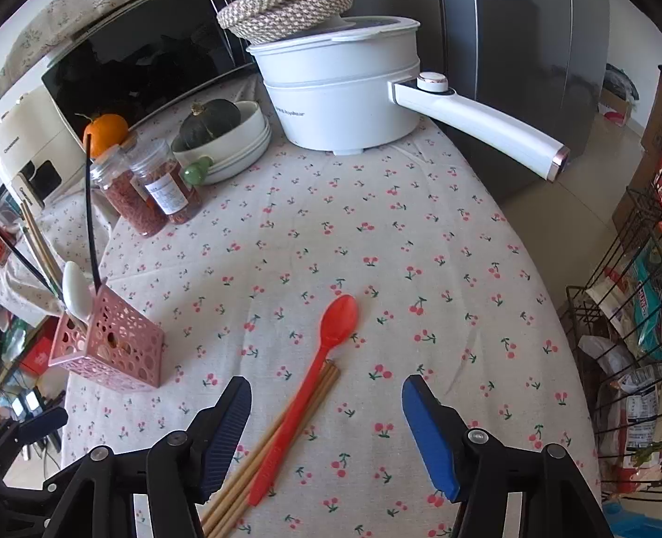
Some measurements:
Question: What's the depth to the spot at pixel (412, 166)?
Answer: 34.7cm

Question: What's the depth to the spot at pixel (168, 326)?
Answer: 27.3cm

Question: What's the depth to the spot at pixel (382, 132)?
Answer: 34.8cm

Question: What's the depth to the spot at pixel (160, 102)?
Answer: 41.6cm

